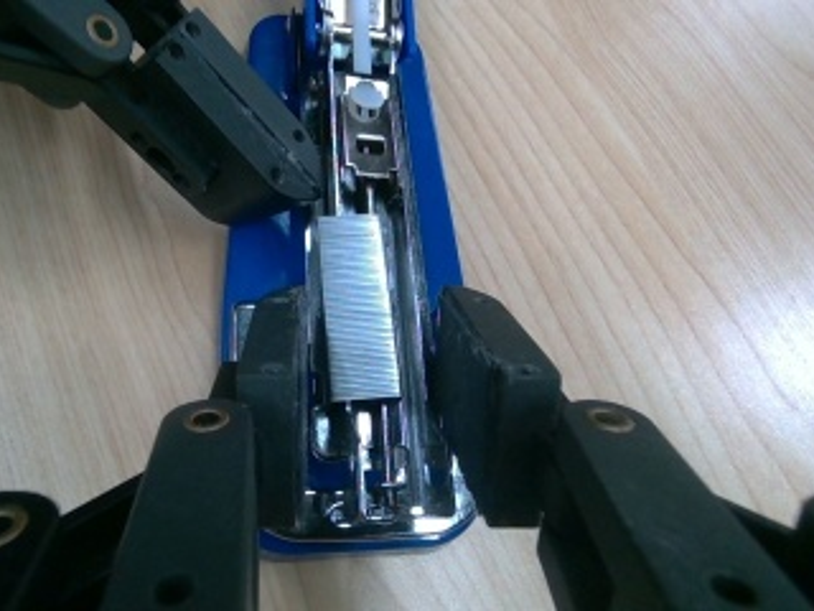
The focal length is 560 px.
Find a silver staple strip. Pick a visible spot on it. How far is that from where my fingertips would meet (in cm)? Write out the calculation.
Where the fingertips would meet: pixel (373, 337), depth ≈ 11.2 cm
Silver staple strip: pixel (359, 319), depth ≈ 9.0 cm
Ahead = object depth − fingertip depth = 9.0 − 11.2 = -2.2 cm
Right of the fingertips ≈ -0.4 cm
Down from the fingertips ≈ -0.4 cm
Distance = √(ahead² + right² + down²) = √((-2.2)² + (-0.4)² + (-0.4)²) = 2.3 cm
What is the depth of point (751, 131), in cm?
18.4
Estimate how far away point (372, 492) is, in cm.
10.0
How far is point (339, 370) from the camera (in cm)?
8.7
